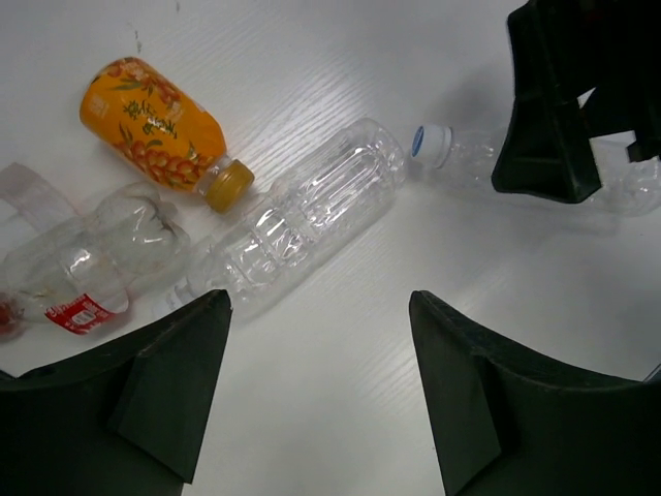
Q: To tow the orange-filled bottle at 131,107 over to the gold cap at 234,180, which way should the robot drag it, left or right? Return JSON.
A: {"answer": "right"}
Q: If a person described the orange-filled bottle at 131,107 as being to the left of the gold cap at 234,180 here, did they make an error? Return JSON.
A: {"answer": "no"}
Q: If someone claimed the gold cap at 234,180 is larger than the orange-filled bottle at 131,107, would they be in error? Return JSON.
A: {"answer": "yes"}
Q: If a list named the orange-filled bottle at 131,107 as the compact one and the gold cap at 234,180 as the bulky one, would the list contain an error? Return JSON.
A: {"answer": "yes"}
